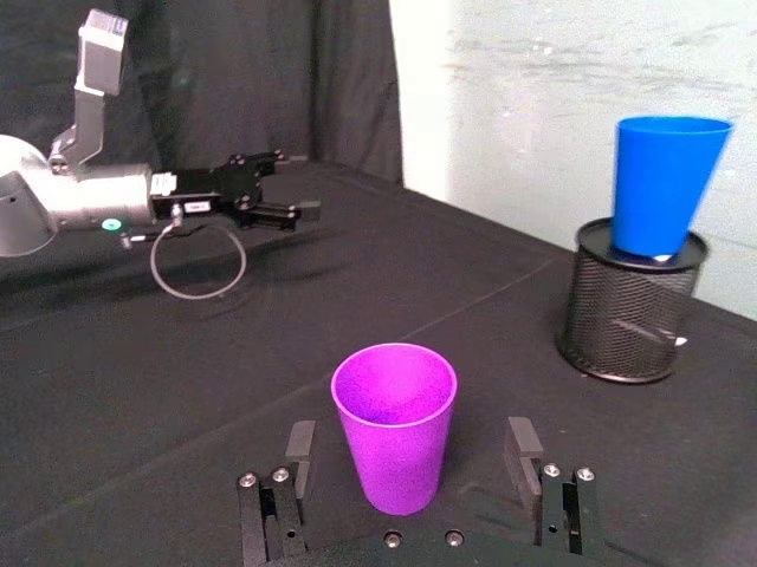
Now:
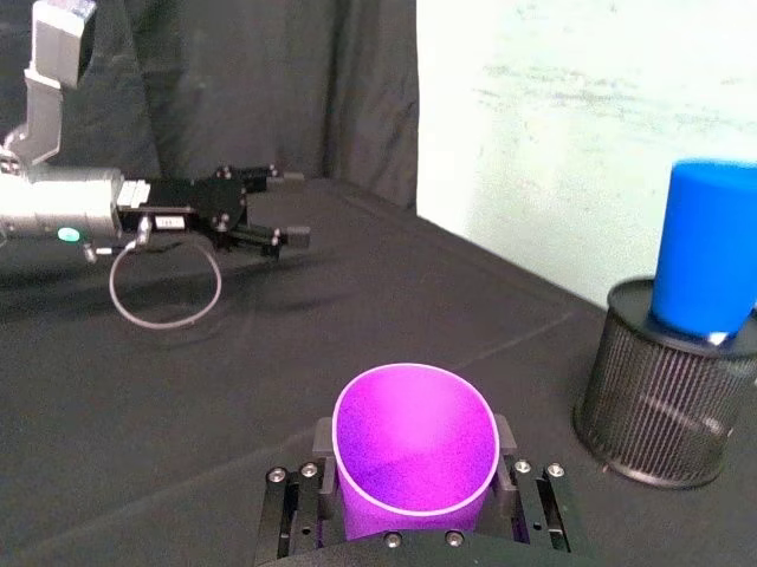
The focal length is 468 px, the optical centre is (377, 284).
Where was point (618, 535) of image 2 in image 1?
[595, 420]
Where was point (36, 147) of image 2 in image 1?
[82, 149]
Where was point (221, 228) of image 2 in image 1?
[244, 208]
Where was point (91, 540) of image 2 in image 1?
[179, 462]
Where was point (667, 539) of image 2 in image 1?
[633, 419]
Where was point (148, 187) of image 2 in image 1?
[174, 177]
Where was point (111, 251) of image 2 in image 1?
[145, 237]
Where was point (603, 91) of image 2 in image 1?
[569, 59]
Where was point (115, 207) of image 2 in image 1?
[149, 197]
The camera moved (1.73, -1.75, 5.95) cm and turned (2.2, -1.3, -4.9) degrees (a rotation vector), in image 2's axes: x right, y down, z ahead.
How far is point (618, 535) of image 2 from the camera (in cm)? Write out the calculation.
Match in image 1: (595, 420)
Lens distortion: small
With the camera's turn undone = (595, 420) rotated by (-2.2, 1.3, 4.9) degrees = (597, 460)
Disparity in y = 460 − 535 = -75 px
Pixels from centre = 460 − 284 = 176 px
Depth = (focal length × move down − pixels from centre × move ahead) ÷ disparity = (468 × (-1.75) − 176 × 5.95) ÷ (-75) = (-819 − 1047.2) ÷ (-75) = -1866.2 ÷ (-75) = 24.9 cm
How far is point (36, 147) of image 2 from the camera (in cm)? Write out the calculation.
Match in image 1: (82, 149)
Lens distortion: small
With the camera's turn undone = (82, 149) rotated by (-2.2, 1.3, 4.9) degrees = (111, 146)
Disparity in x = 111 − 36 = 75 px
Pixels from centre = 111 − 377 = -266 px
Depth = (focal length × move right − pixels from centre × move ahead) ÷ disparity = (468 × 1.73 − (-266) × 5.95) ÷ 75 = (809.64 − (-1582.7)) ÷ 75 = 2392.34 ÷ 75 = 31.9 cm
